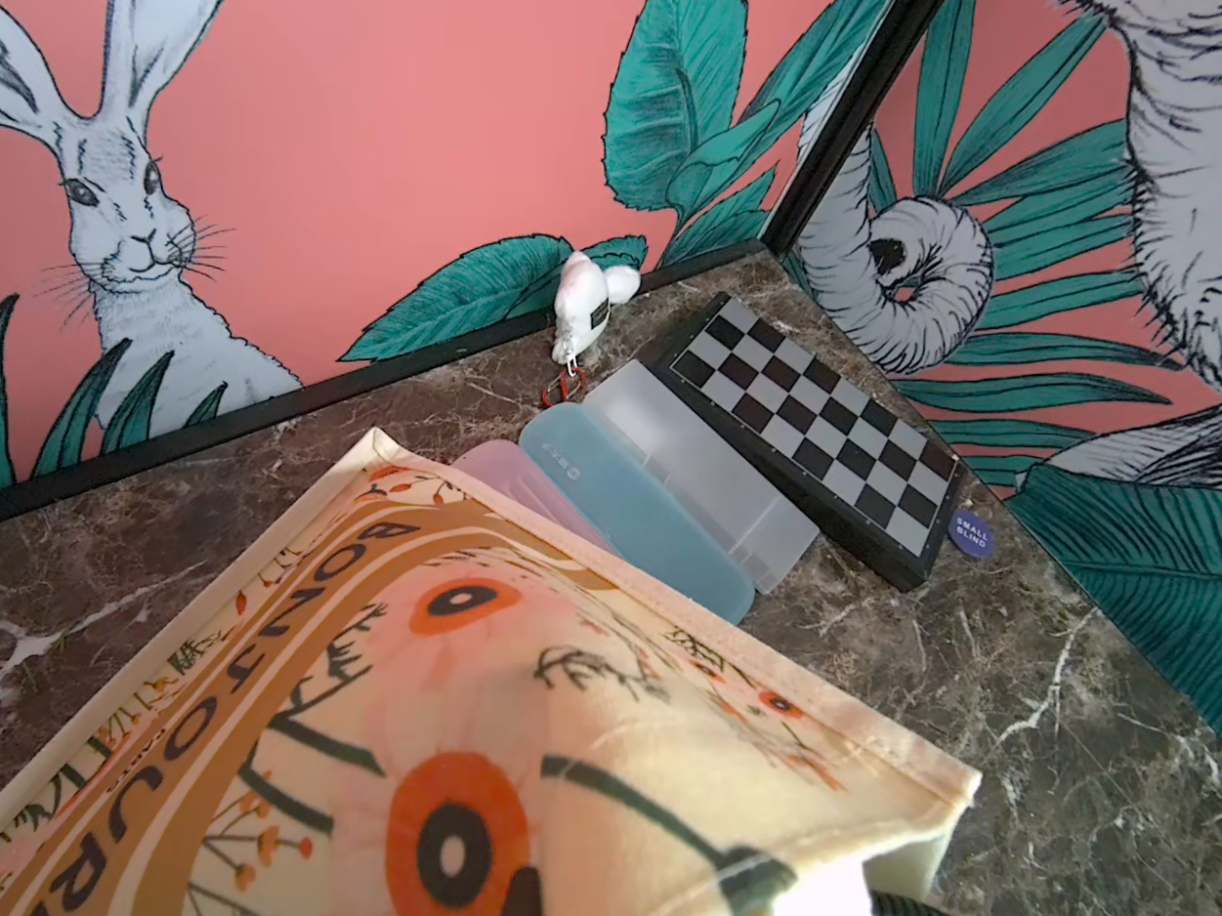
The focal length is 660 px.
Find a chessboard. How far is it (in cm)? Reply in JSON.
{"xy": [855, 465], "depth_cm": 57.9}
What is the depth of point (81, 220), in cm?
35.5
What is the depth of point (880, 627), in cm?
54.1
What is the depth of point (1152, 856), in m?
0.501
